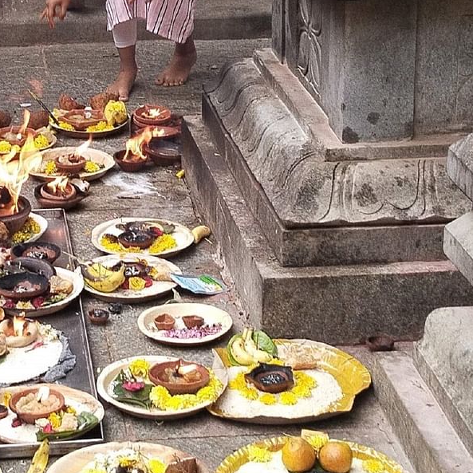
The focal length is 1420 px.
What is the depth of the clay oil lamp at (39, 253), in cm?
570.7
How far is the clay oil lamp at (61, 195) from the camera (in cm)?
616.0
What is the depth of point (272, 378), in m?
4.641
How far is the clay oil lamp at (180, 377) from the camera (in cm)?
469.5
